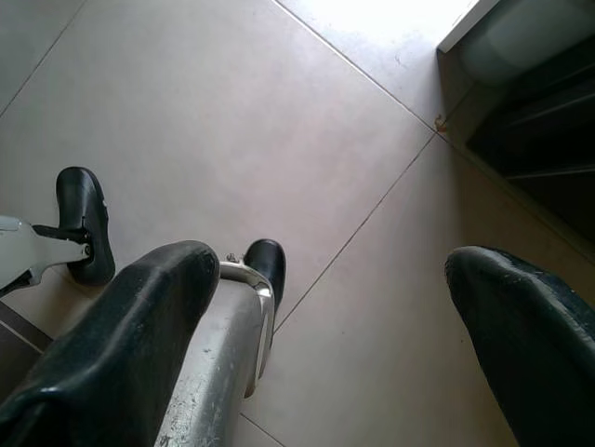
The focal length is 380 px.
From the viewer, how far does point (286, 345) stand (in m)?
0.67

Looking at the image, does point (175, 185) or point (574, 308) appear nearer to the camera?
point (574, 308)

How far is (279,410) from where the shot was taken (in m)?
0.67

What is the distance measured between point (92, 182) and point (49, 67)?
214mm

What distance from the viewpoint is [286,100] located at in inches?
25.59

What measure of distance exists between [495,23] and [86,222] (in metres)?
0.70

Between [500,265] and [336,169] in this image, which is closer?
[500,265]

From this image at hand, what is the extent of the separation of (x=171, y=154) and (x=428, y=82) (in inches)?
18.26

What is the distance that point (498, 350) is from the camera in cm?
7.9

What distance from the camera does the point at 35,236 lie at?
0.45 meters

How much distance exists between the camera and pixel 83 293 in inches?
26.44

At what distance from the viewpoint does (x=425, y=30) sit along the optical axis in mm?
648

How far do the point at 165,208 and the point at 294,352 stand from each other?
0.34 meters

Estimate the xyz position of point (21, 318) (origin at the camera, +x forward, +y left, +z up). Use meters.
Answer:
(0.661, 0.488, -0.176)

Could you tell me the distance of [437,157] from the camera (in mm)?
666

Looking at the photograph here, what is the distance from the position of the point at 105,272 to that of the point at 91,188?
0.14 meters

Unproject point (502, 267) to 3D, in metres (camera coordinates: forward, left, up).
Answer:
(0.080, -0.044, -0.010)

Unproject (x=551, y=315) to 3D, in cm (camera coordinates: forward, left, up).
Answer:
(6.4, -4.3, -1.7)

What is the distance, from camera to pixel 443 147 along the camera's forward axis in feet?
2.18

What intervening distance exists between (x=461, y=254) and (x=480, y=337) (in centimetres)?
2.1

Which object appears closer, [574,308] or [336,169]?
[574,308]
